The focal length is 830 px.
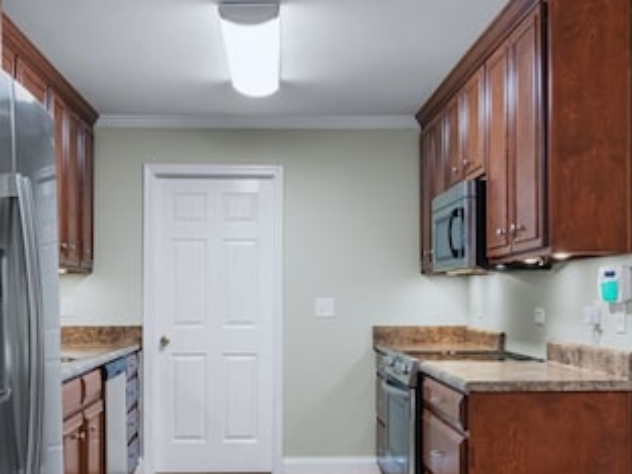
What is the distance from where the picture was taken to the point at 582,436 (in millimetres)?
2953

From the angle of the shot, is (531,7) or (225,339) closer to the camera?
(531,7)

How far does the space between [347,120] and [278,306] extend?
132 cm

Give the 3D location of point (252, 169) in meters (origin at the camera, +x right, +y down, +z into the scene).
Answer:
(-0.43, -0.45, 5.56)

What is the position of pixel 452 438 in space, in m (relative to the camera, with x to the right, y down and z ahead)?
(0.53, 0.78, 3.18)

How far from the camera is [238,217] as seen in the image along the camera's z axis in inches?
220

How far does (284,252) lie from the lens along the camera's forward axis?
18.2ft

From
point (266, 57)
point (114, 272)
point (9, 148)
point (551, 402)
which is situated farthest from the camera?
point (114, 272)

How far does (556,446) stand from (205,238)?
314 cm

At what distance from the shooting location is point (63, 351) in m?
4.70

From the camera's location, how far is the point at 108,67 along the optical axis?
4255 millimetres

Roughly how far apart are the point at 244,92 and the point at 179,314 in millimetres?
1871

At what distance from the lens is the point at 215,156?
5.54 metres

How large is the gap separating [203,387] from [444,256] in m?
1.99

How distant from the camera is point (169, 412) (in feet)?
17.9

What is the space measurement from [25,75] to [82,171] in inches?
48.4

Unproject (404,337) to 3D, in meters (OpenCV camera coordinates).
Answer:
(0.58, 0.67, 5.52)

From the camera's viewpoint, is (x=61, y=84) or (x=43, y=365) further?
(x=61, y=84)

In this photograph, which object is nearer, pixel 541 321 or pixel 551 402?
pixel 551 402

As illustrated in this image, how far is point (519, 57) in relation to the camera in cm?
338

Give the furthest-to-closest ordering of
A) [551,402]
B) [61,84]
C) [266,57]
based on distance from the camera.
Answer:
[61,84] → [266,57] → [551,402]

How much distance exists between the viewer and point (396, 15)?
3535mm

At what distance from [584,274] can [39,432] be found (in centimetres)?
238
